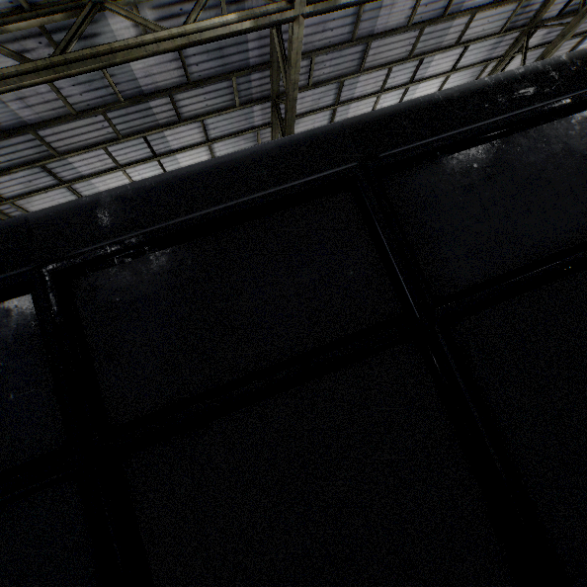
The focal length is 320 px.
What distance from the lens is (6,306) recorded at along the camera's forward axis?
179 cm

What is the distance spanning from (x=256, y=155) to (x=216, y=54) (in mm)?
5989

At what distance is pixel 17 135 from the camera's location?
6423 millimetres

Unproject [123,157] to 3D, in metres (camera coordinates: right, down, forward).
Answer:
(-4.33, -3.48, 8.01)

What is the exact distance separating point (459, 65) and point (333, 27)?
5.08m

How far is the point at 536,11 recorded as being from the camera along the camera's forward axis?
8.38 m

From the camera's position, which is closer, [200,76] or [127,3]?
[127,3]

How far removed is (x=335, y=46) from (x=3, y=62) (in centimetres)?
626

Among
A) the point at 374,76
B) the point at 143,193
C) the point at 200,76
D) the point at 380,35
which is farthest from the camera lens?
the point at 374,76

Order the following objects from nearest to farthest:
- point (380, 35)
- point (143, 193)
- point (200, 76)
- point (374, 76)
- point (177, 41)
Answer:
point (143, 193), point (177, 41), point (200, 76), point (380, 35), point (374, 76)

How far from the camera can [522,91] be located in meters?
2.21

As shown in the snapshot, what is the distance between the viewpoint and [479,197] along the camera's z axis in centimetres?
210

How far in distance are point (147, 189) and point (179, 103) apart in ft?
21.5

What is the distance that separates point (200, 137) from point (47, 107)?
3.24m

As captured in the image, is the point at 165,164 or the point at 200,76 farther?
the point at 165,164

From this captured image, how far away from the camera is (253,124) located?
28.1 feet

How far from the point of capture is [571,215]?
2.12 meters

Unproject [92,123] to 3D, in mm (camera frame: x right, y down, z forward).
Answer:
(-4312, -3682, 6761)

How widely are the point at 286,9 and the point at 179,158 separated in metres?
5.06

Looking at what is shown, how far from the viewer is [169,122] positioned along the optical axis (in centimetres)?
748

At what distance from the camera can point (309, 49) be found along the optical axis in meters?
6.98

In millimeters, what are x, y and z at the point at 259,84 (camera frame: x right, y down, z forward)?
(-802, -4947, 7382)
